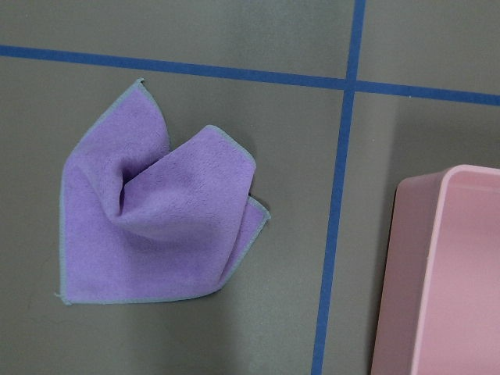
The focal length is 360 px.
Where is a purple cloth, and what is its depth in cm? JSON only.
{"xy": [160, 224], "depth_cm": 28.6}
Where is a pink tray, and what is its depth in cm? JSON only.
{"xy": [440, 318], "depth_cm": 34.1}
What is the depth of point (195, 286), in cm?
33.5
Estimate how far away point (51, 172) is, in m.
0.348
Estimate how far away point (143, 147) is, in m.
0.311
